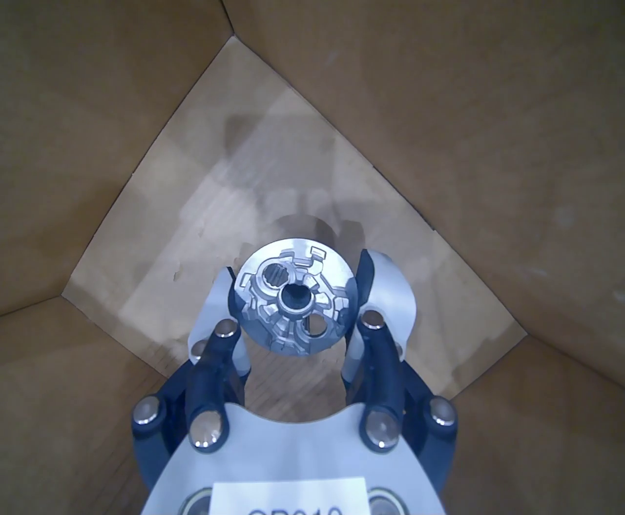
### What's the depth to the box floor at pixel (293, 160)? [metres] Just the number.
0.149

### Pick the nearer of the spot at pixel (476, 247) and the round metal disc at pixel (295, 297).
round metal disc at pixel (295, 297)

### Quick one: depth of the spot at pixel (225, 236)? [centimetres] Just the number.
15.9

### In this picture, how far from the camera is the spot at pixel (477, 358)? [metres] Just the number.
0.178

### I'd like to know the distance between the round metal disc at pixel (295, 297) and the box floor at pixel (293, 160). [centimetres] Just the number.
9.1

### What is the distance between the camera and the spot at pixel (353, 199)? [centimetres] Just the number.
15.5

